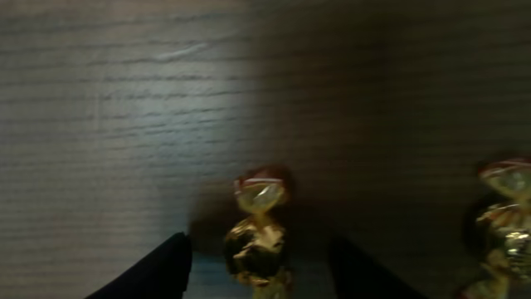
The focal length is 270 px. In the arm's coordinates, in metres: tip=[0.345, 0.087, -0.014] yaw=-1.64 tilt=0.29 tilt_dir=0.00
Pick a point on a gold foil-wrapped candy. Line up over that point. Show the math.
Gold foil-wrapped candy: pixel (255, 249)
Spot straight below the gripper: (264, 235)
Error right in the image: about -0.003 m
Error up in the image: about 0.001 m
Image right, in the arm's axes = (cos(yaw), sin(yaw)) = (cos(-1.64), sin(-1.64)) = (-0.069, -0.998)
Image up, in the arm's axes = (-sin(yaw), cos(yaw)) = (0.998, -0.069)
Move = error right * image right + error up * image up = -0.003 * (-0.069, -0.998) + 0.001 * (0.998, -0.069) = (0.001, 0.003) m
Target = tip + move = (0.345, 0.087) + (0.001, 0.003) = (0.346, 0.090) m
Length of the move = sqrt(0.001^2 + 0.003^2) = 0.003 m
Already lined up (within 0.02 m)? 0.003 < 0.02, so yes
